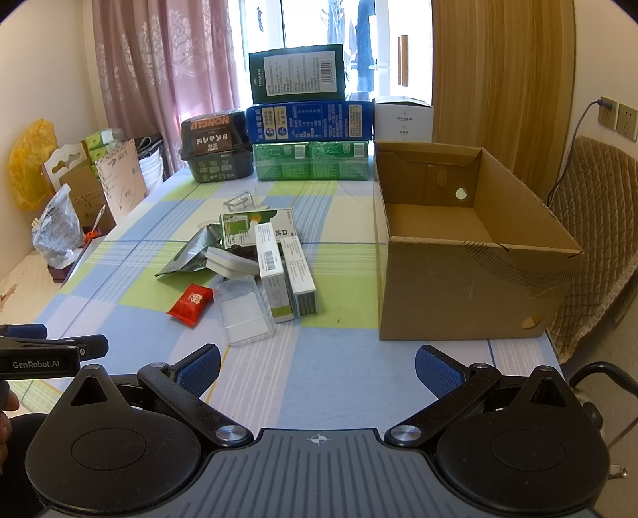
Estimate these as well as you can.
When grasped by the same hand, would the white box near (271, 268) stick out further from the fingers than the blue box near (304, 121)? No.
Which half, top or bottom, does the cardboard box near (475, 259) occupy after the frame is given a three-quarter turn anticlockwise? Bottom.
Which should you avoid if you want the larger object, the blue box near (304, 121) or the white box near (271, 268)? The white box.
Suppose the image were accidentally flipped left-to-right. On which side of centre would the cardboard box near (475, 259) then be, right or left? Left.
